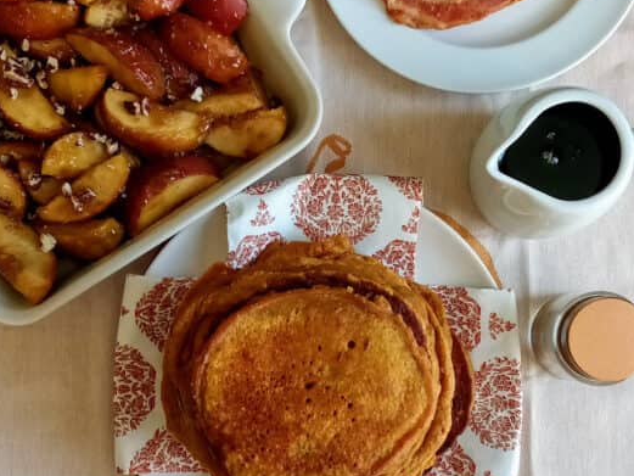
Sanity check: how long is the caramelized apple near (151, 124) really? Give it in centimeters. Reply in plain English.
I make the caramelized apple near (151, 124) about 6.3 centimeters.
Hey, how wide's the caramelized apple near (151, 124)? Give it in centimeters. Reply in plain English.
Best guess: 3.0 centimeters.
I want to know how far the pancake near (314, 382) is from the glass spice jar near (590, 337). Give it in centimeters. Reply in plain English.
About 18.4 centimeters, straight-line.
